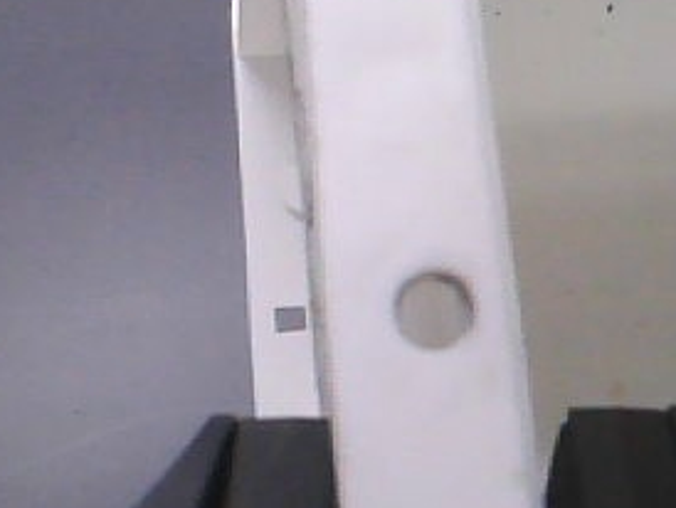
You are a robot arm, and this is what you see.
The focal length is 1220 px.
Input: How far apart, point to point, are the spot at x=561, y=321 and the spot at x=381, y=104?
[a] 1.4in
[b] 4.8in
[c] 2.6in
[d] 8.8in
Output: [d] 8.8in
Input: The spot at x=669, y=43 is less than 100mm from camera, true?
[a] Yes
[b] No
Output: [b] No
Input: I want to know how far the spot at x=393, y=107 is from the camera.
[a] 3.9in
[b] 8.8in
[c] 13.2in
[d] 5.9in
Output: [a] 3.9in
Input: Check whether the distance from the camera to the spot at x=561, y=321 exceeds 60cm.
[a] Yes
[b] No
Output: [b] No
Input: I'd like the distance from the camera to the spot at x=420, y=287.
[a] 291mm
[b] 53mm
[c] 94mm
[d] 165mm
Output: [c] 94mm
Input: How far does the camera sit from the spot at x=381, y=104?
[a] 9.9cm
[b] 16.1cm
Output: [a] 9.9cm
